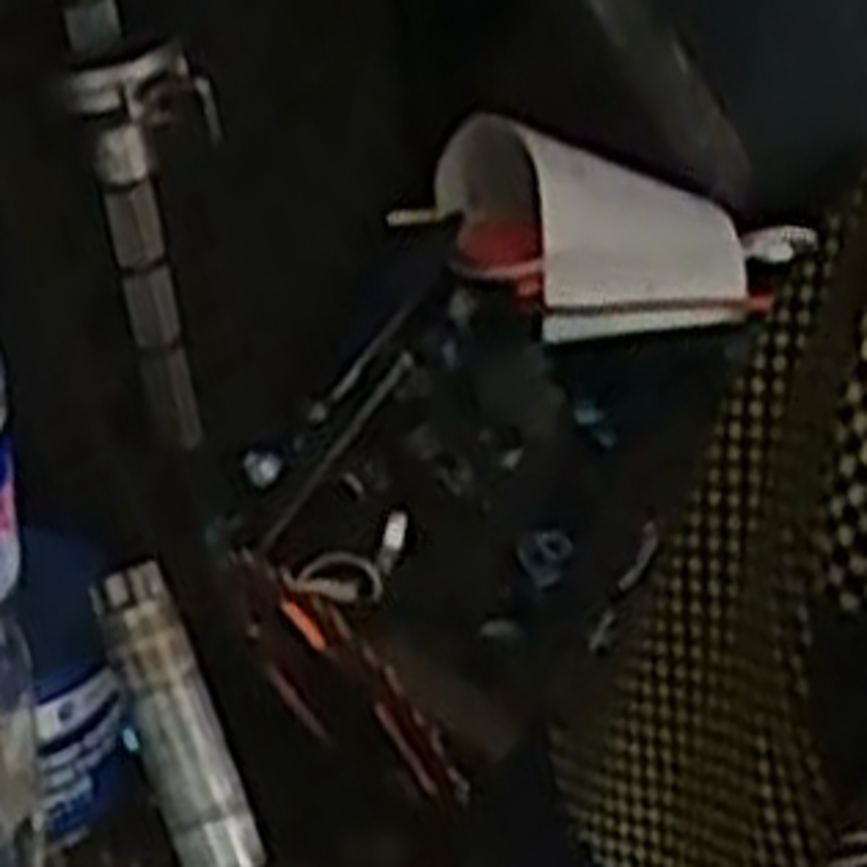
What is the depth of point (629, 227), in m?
0.92
